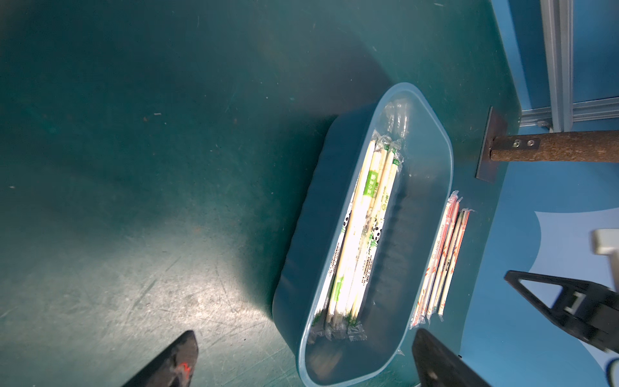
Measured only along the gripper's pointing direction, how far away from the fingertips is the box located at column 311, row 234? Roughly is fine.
Estimated 0.08 m.
